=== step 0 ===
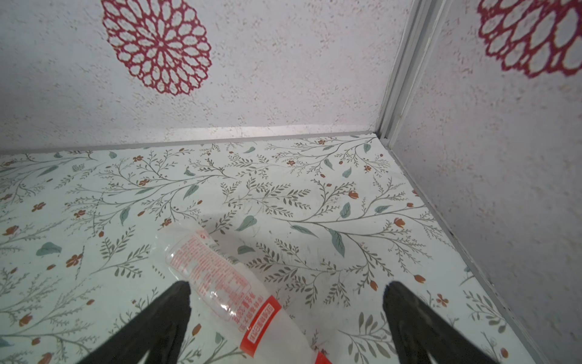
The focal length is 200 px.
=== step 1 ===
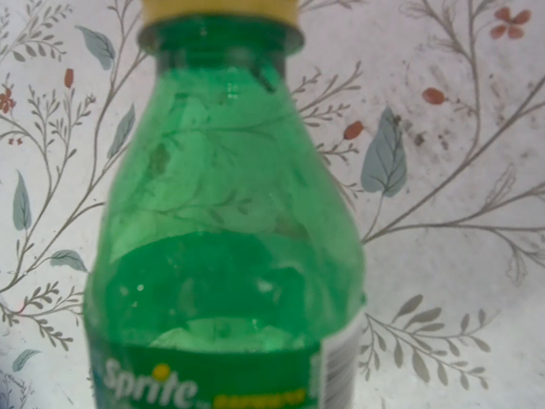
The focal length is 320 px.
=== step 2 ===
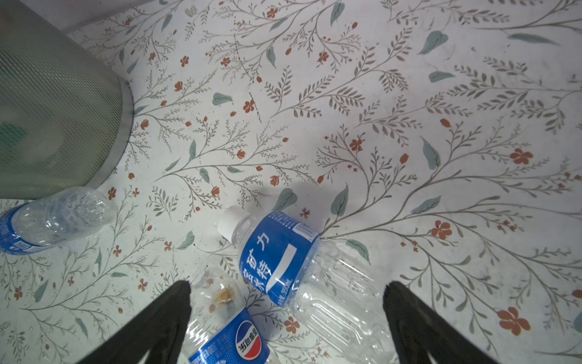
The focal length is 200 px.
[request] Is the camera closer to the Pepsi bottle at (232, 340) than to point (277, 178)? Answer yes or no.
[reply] Yes.
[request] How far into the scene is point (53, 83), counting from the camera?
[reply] 0.225 m.
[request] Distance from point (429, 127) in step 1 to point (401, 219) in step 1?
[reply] 0.035 m.
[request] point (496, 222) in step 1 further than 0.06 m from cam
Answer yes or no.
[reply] Yes.
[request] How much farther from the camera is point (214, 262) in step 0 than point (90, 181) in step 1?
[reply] 0.035 m.
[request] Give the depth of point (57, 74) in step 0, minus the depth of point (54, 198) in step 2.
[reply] 0.135 m.
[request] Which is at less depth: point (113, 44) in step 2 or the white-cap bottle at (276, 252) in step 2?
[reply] The white-cap bottle at (276, 252) in step 2.
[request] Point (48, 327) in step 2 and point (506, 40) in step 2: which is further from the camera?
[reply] Point (48, 327) in step 2.
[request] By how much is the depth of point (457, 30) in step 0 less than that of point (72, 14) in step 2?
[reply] 0.124 m.
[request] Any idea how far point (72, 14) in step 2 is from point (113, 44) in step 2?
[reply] 0.173 m.
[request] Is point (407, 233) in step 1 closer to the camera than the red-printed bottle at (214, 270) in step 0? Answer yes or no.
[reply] Yes.
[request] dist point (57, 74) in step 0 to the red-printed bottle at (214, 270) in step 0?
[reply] 0.483 m.
